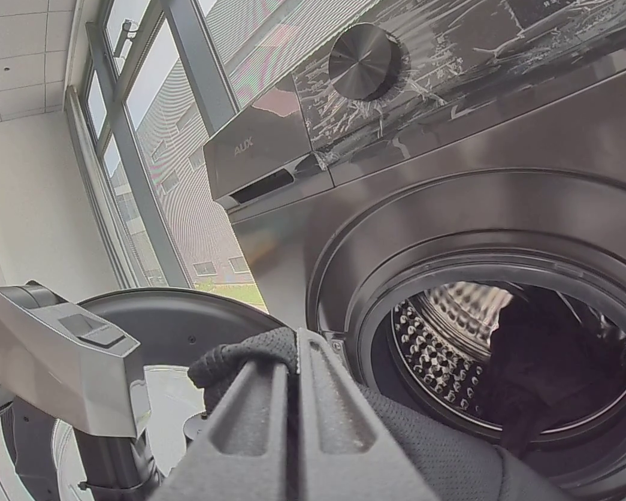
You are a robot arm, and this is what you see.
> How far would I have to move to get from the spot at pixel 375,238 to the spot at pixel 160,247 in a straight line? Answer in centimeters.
approx. 250.8 cm
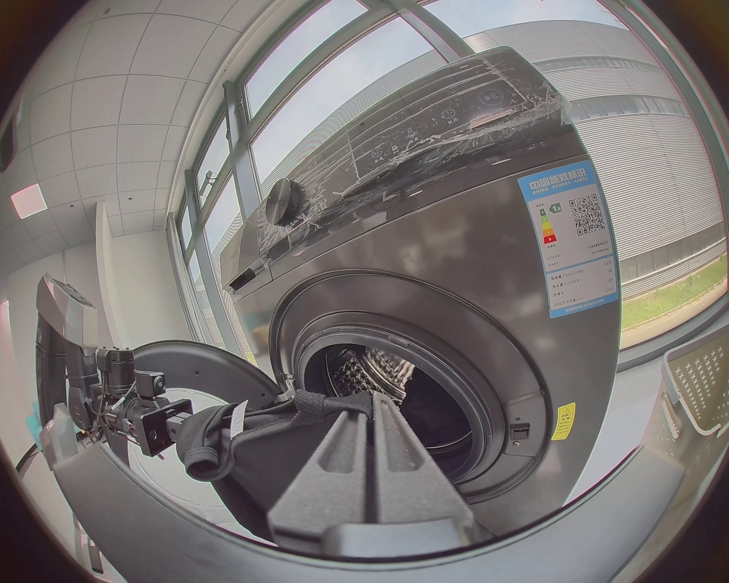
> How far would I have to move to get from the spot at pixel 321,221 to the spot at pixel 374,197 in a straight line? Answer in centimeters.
approx. 6.4 cm
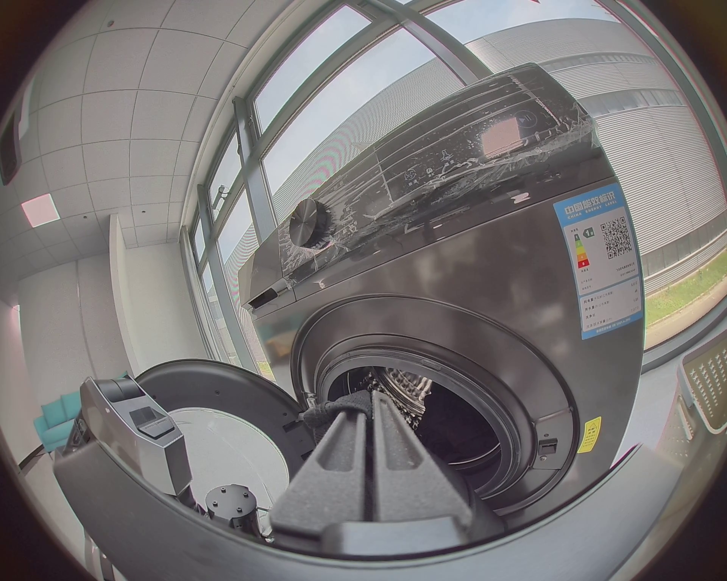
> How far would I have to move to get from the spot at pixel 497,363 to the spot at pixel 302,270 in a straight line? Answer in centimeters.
approx. 24.4 cm
